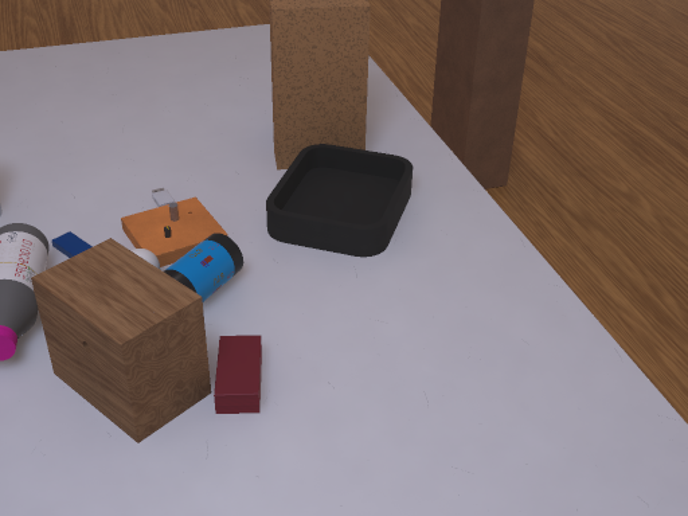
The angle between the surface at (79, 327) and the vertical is 0 deg.
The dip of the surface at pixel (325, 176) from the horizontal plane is 0 deg.
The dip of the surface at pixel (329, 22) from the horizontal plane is 90 deg.
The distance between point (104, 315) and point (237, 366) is 0.130 meters.
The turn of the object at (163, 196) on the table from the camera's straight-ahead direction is 29 deg.
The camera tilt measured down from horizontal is 36 deg.
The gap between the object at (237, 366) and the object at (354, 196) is 0.172 meters.
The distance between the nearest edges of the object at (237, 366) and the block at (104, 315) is 0.006 meters.
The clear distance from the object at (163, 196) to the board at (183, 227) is 0.015 meters.
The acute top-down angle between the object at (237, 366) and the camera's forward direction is 4 deg.
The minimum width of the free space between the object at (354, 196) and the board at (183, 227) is 0.047 meters.
